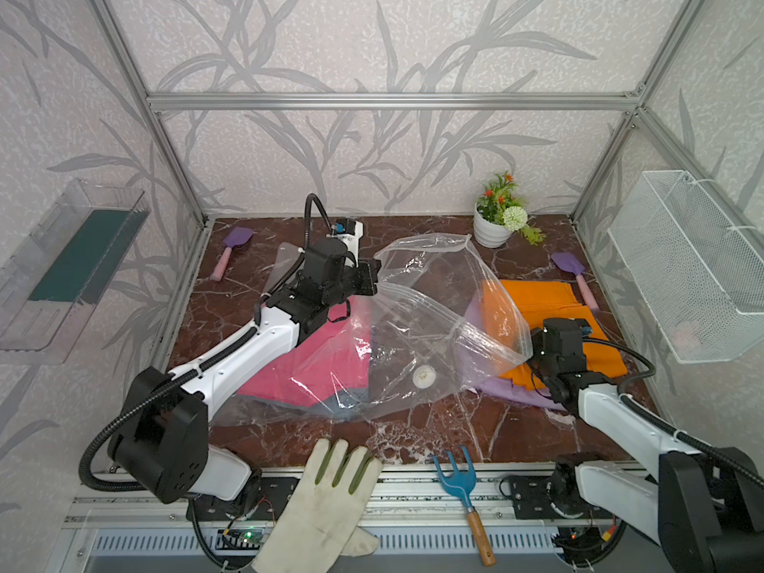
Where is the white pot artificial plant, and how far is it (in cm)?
(498, 213), 103.9 cm
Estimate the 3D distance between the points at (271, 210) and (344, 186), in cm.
25.6
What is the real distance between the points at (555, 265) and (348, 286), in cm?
68.6
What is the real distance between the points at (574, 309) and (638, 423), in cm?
47.6
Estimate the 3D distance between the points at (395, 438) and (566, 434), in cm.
36.0
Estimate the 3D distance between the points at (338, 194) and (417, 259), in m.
0.40
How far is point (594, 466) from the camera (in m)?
0.62
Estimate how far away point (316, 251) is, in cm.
62.3
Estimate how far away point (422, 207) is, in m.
1.26
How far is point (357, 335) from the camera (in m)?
0.88
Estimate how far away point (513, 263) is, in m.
1.12
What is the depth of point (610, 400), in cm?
57.9
